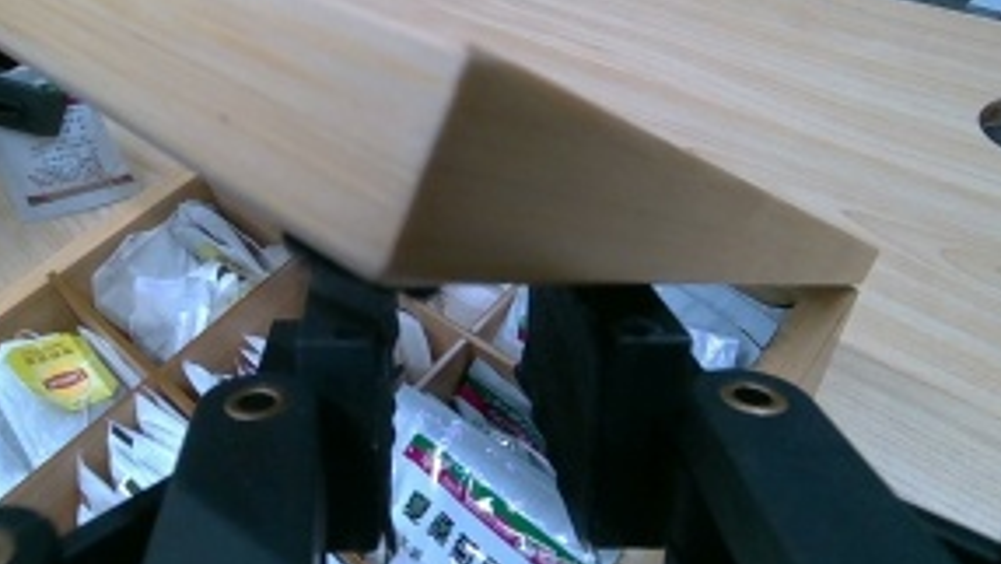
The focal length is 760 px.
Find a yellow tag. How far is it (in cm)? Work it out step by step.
Location: (57, 366)
Edge pixels: (38, 390), (90, 349)
Size in pixels = sqrt((90 - 38)^2 + (390 - 349)^2) = 66 px
Real size ≈ 2.2 cm
Distance from the camera = focal length * real size / size in pixels = 760 * 2.2 / 66 = 25.3 cm
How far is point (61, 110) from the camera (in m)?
0.380
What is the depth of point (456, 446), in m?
0.199
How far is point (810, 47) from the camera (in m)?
0.413
